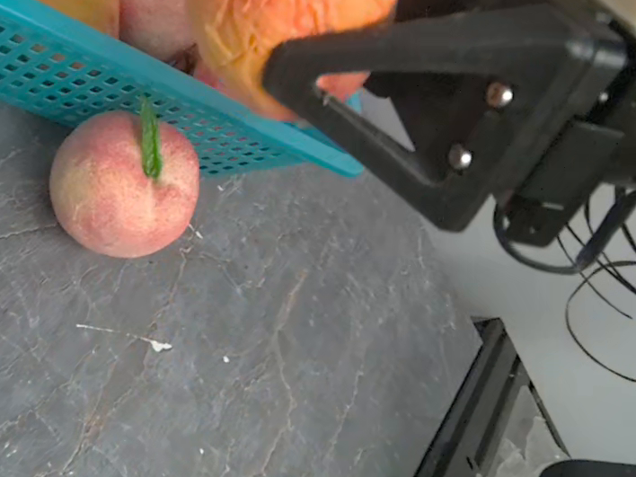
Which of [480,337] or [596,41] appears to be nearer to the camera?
[596,41]

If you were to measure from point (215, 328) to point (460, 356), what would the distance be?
0.336 metres

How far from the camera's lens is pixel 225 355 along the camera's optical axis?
397 millimetres

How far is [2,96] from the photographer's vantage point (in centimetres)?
28.8

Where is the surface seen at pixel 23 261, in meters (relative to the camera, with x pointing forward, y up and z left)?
(0.289, -0.013, 0.151)

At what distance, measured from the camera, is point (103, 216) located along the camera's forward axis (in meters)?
0.279

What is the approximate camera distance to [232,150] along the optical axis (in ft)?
1.233

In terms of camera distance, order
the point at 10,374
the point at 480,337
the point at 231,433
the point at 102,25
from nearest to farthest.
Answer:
the point at 10,374 → the point at 102,25 → the point at 231,433 → the point at 480,337

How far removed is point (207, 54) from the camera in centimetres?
18.7

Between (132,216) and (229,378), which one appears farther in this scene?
(229,378)

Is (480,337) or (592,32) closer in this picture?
(592,32)

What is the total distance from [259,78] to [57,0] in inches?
6.50

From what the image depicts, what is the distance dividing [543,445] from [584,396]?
0.234 ft

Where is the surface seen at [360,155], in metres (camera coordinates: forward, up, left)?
(0.203, 0.025, -0.011)

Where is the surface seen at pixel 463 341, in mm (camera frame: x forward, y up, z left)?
(691, -92, -131)

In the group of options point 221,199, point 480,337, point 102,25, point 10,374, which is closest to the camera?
point 10,374

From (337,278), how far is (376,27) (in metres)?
0.361

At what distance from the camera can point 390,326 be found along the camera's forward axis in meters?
0.581

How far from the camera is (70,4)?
0.285 metres

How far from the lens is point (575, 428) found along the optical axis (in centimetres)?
78.3

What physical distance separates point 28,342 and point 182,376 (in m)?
0.105

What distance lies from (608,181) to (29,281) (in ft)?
0.809

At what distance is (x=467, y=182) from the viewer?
207 mm
